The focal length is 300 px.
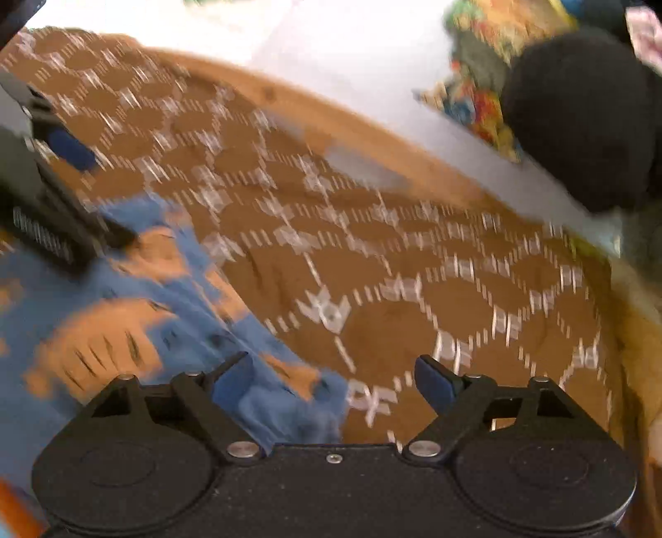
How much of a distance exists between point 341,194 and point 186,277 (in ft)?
0.89

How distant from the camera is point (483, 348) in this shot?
8.97 inches

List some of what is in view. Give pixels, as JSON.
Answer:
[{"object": "pants", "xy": [124, 311]}]

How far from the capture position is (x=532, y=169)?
0.50m

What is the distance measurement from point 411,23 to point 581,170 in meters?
0.42

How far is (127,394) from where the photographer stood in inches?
2.82

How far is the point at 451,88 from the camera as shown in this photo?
1.529ft

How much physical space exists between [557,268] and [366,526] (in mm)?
384

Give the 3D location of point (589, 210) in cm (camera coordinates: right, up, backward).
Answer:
(32.3, 9.6, -29.0)

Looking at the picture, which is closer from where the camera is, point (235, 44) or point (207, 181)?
point (207, 181)

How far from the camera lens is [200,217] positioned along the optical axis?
0.26 meters

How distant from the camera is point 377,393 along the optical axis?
196 mm

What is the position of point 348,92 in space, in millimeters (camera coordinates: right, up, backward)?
(22, 349, -488)

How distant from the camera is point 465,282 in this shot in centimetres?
27.8

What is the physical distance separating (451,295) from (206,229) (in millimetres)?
224

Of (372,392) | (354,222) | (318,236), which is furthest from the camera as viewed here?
(354,222)

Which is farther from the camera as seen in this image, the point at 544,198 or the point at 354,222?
the point at 544,198

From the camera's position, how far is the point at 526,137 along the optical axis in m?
0.30
